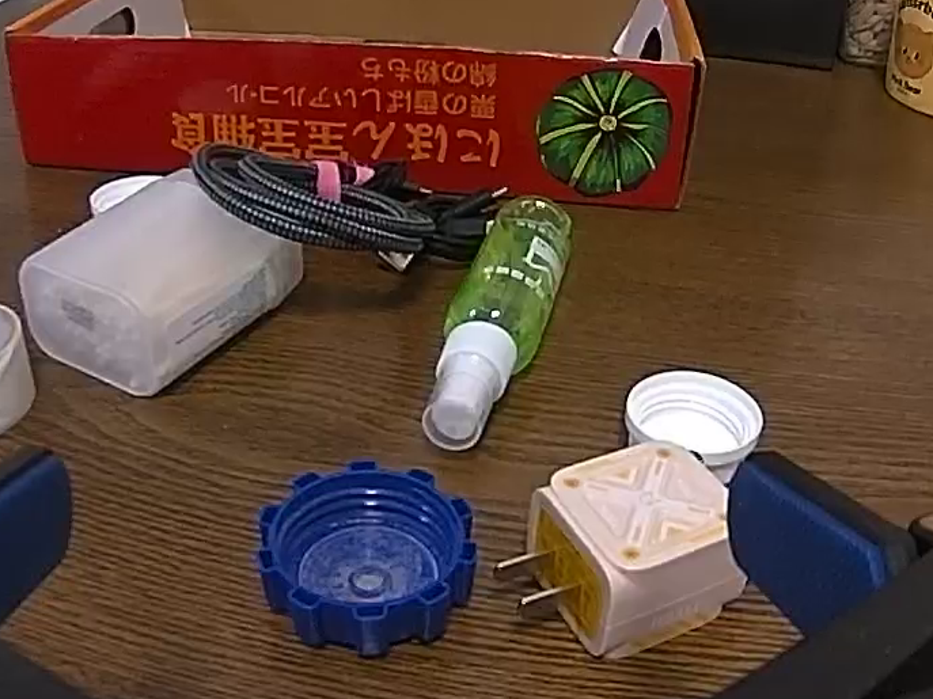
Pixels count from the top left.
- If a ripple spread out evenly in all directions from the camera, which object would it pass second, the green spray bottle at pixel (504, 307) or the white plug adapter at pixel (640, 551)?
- the green spray bottle
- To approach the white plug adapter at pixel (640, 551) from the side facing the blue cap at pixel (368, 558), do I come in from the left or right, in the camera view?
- left
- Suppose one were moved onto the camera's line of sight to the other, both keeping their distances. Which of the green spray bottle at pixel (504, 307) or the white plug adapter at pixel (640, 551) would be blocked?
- the green spray bottle
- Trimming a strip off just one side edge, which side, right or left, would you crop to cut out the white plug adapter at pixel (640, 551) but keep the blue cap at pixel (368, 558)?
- right
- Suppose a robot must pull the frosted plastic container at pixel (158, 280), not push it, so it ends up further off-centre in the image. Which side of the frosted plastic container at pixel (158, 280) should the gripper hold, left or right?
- left
